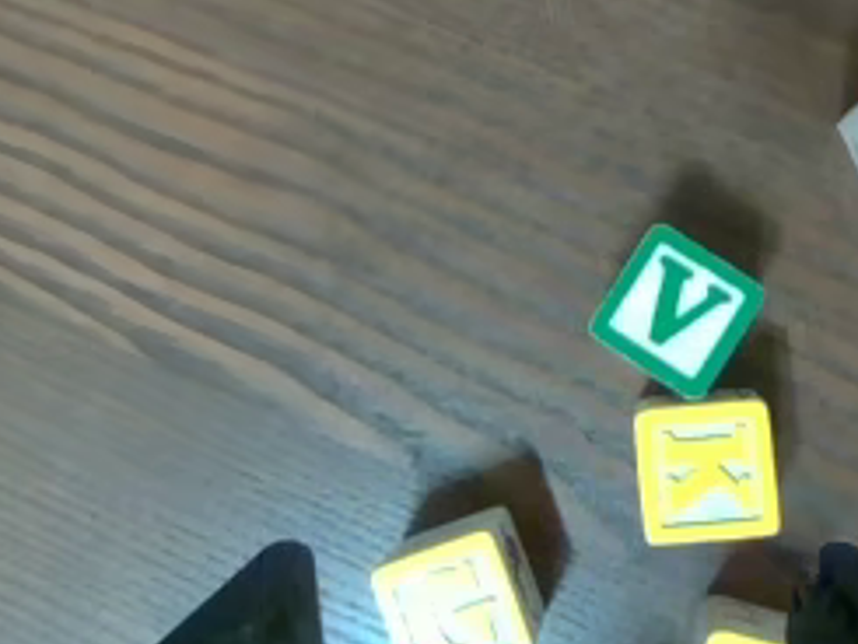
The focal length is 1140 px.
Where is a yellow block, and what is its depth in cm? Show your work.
Location: (698, 439)
Endpoints: (700, 403), (714, 542)
Span in the image = sqrt((714 - 700)^2 + (542 - 403)^2) = 140 px
Real span: about 3.1 cm
Distance = focal length * real span / span in the image = 1140 * 3.1 / 140 = 25.2 cm
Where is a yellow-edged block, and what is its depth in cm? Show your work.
Location: (457, 593)
Endpoints: (390, 627), (529, 578)
Span in the image = sqrt((529 - 390)^2 + (627 - 578)^2) = 147 px
Real span: about 3.3 cm
Distance = focal length * real span / span in the image = 1140 * 3.3 / 147 = 25.6 cm
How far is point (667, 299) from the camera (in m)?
0.26
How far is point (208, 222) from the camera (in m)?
0.30
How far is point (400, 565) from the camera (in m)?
0.26
